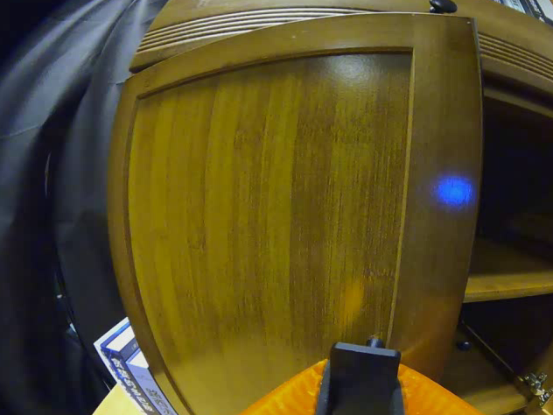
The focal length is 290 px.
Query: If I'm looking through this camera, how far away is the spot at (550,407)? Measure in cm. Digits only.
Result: 14.4
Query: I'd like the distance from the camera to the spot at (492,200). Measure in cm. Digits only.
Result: 41.8
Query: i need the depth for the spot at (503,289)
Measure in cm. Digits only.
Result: 18.6
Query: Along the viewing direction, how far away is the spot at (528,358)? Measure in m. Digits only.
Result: 0.245
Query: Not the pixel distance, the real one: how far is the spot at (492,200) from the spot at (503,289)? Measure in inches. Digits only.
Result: 12.8
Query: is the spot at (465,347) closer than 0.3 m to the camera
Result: no
